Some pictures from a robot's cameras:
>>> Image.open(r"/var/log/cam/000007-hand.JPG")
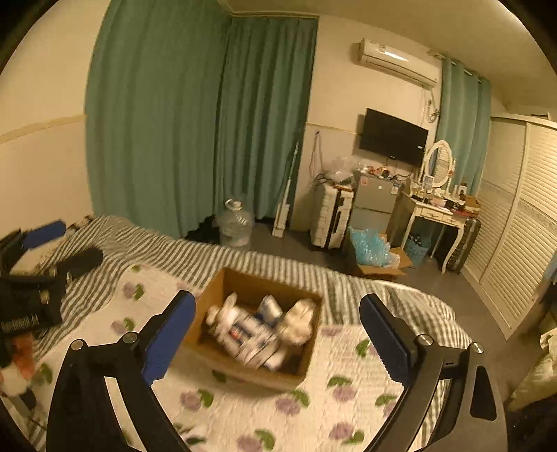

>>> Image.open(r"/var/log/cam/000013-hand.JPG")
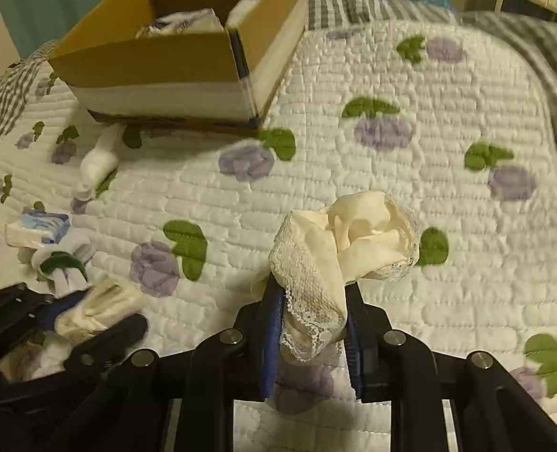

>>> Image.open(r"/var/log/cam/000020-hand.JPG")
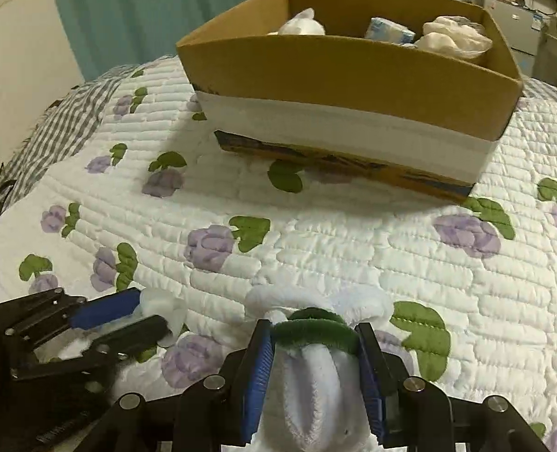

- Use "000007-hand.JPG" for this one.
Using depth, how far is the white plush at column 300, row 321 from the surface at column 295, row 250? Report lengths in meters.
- 1.61 m
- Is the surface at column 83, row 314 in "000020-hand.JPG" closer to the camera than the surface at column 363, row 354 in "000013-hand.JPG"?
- no
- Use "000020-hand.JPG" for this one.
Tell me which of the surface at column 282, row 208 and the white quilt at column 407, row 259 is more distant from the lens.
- the surface at column 282, row 208
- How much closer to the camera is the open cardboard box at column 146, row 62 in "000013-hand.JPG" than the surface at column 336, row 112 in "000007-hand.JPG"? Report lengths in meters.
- 1.58 m
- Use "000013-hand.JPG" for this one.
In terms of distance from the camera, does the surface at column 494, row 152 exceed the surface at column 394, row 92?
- no
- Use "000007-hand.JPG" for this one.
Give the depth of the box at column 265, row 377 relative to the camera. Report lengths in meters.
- 0.28 m
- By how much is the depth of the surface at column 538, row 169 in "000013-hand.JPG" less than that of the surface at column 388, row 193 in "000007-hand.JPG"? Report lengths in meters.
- 1.51 m
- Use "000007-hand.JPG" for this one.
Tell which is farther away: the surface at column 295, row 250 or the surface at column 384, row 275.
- the surface at column 295, row 250
